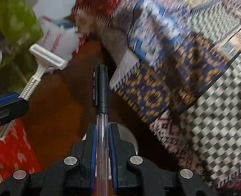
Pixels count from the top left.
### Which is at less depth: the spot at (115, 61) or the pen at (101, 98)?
The pen at (101, 98).

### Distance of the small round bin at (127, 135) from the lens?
Approx. 52.7 centimetres.

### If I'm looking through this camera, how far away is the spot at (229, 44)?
Approx. 31.4 centimetres.

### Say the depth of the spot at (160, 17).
Approx. 31.2 centimetres.

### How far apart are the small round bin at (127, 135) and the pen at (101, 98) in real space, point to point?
Approx. 41.4 centimetres.

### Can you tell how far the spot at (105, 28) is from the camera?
Approx. 44.6 centimetres.

